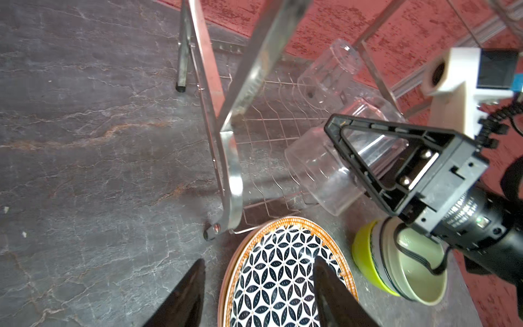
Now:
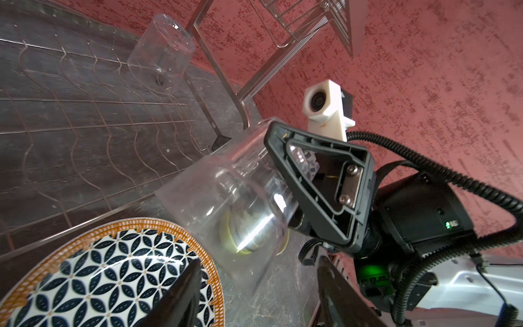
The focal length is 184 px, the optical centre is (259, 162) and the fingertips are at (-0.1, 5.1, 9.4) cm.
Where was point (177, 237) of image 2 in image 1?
[324, 243]
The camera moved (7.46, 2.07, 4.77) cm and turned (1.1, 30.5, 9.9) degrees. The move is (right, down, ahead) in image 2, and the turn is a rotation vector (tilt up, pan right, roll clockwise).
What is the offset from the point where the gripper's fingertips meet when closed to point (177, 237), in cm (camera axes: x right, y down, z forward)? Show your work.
Match in image 1: (324, 243)
Lens distortion: small
Without the rotation = (324, 243) rotated by (-1.1, -30.5, -9.9) degrees = (236, 239)
Parallax in x = 236 - 177 = 59 px
Pixels from centre = 236 - 259 = -23 px
Depth = (focal length × move right - pixels from centre × move ahead) / parallax = (184 × 7.46 - (-23) × 4.77) / 59 = (1372.64 - (-109.71)) / 59 = 1482.35 / 59 = 25.1 cm
Right of the camera ≈ -11.2 cm
Down from the camera ≈ 9.6 cm
From the fingertips = (right, down, depth) - fingertips = (-11.2, 9.6, 25.1) - (-0.1, 5.1, 9.4) = (-11.1, 4.5, 15.7) cm
If I closed now, would that point be between the fingertips? no
